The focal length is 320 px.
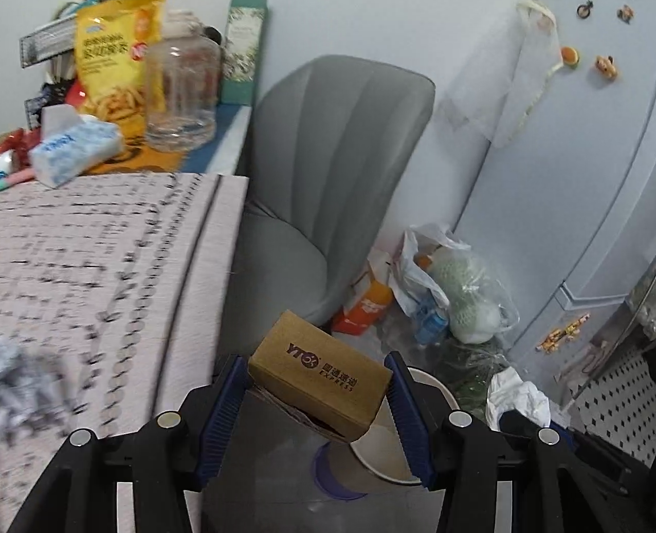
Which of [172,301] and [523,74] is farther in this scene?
[523,74]

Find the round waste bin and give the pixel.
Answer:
(387, 454)

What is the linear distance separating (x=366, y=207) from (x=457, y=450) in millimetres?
501

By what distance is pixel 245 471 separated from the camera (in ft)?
2.37

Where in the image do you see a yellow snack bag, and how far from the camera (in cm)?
(117, 54), 38.2 cm

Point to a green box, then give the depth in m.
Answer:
(243, 33), 0.569 m

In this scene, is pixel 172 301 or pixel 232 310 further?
pixel 232 310

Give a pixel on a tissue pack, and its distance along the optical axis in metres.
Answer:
(73,148), 0.316 metres

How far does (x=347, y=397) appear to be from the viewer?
9.9cm

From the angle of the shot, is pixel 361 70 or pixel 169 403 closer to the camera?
pixel 169 403

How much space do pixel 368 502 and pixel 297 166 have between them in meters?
0.95

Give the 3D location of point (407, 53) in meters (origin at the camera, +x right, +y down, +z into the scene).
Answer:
(0.222, -0.581, 0.702)

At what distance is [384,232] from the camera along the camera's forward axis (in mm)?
1104

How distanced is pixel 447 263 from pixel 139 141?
81.1 cm

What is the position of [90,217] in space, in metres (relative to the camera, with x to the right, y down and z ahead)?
(-0.266, -0.059, 0.280)

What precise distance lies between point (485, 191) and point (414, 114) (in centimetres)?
56.5

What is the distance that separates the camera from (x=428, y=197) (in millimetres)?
1026

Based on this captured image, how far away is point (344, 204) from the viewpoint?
2.138ft

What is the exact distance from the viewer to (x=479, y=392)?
2.476 ft

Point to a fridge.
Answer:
(595, 155)

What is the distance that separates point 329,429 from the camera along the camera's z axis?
0.339 feet

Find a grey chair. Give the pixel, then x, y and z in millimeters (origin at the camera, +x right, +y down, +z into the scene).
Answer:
[313, 197], at (-35, -170, 770)

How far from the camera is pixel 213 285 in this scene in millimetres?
254
